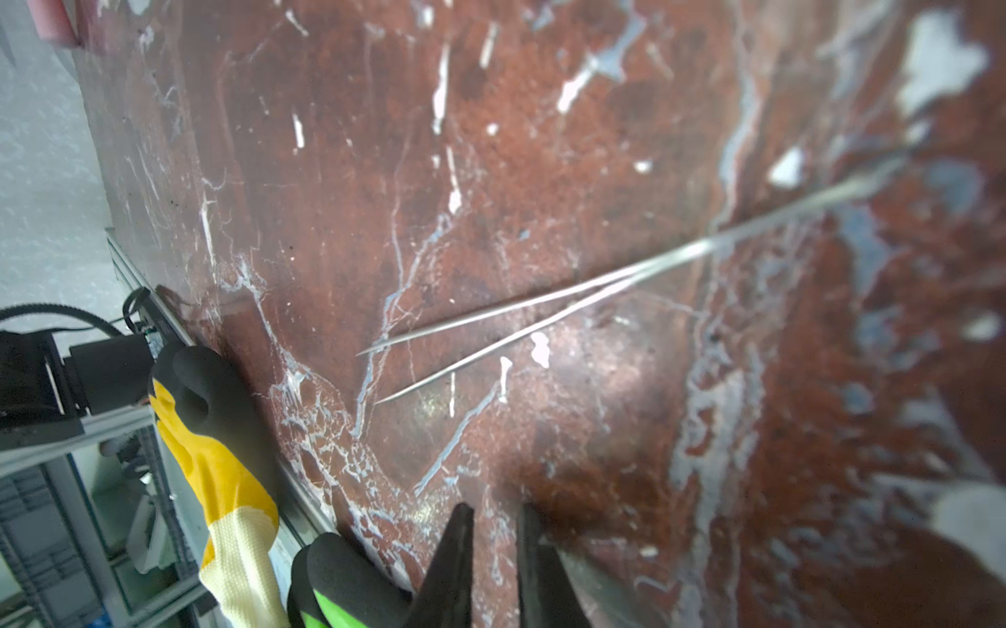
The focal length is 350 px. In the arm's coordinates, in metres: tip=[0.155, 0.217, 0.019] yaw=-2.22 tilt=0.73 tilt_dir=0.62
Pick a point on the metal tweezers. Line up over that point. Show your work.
Metal tweezers: at (871, 177)
Spot straight below the gripper: (506, 498)
Offset right in the image ≈ 0.057 m
Offset up in the image ≈ 0.077 m
Image right, in the arm's axes = (cos(yaw), sin(yaw)) = (cos(-2.22), sin(-2.22)) = (-0.605, -0.797)
Image up, in the arm's axes = (-sin(yaw), cos(yaw)) = (0.797, -0.605)
Move = offset right × image right + offset up × image up = 0.057 × (-0.605, -0.797) + 0.077 × (0.797, -0.605) = (0.027, -0.092) m
New position = tip + move = (0.155, 0.217) + (0.027, -0.092) = (0.182, 0.125) m
Distance to move = √(0.027² + (-0.092)²) = 0.096 m
Lined up already (within 0.02 m)? 0.096 ≥ 0.02, so no
